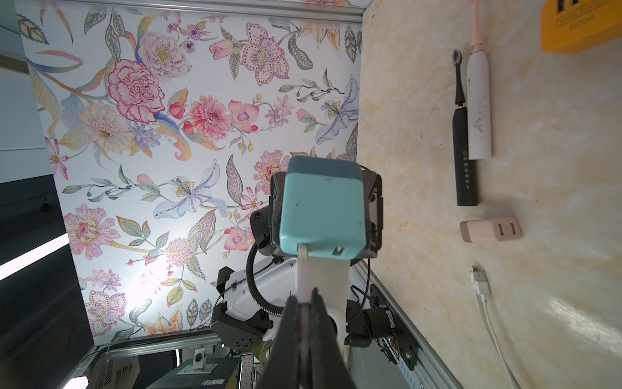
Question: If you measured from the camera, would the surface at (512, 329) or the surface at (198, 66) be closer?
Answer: surface at (512, 329)

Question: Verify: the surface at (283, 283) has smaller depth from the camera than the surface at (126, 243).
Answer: Yes

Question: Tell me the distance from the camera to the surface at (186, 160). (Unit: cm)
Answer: 70.8

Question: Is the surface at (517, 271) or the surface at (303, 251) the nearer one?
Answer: surface at (303, 251)

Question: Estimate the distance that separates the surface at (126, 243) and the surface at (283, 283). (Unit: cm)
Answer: 70.1

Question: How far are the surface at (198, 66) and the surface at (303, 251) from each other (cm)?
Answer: 74.6

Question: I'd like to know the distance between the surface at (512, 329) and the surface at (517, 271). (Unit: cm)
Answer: 7.2

